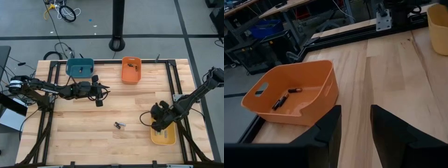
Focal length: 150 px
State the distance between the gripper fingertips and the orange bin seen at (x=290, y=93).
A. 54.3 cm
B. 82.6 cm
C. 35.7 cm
C
